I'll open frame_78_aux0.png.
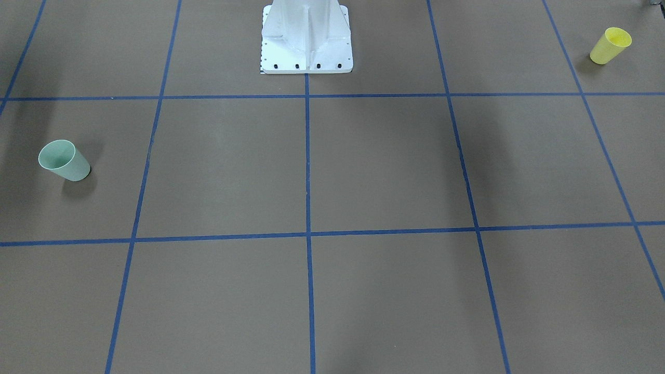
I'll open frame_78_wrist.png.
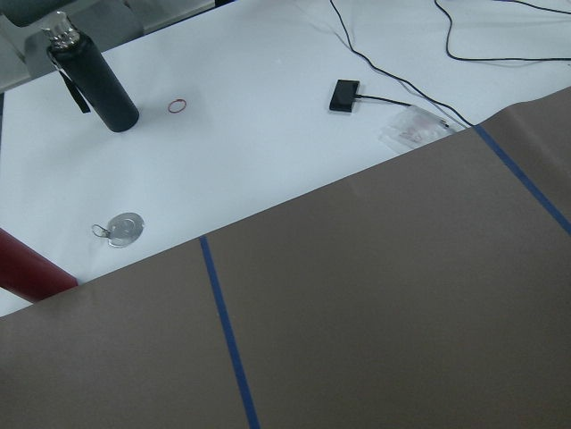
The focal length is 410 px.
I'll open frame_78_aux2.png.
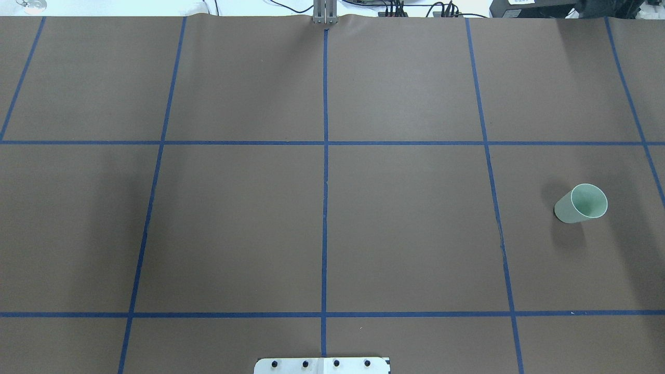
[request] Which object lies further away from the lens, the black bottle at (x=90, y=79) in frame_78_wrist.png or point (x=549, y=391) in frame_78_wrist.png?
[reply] the black bottle at (x=90, y=79) in frame_78_wrist.png
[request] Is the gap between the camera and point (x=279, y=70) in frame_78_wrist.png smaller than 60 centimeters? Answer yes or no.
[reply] no
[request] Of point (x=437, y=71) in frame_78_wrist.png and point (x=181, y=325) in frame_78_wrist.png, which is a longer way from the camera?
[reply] point (x=437, y=71) in frame_78_wrist.png
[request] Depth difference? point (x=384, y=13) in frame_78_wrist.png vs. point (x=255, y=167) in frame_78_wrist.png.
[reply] 15.8 centimeters
